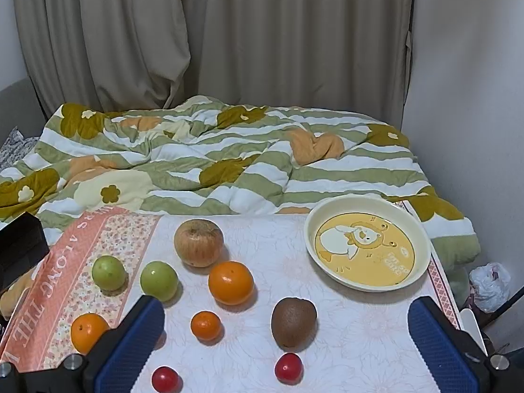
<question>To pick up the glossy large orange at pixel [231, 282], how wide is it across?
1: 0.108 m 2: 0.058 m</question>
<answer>2</answer>
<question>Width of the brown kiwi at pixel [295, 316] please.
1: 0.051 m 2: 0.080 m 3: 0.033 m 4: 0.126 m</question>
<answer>1</answer>
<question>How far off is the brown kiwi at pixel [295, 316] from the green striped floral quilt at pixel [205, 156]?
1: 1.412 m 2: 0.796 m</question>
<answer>2</answer>
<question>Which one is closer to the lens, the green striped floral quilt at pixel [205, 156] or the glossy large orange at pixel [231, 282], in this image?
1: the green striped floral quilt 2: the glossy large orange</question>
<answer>2</answer>
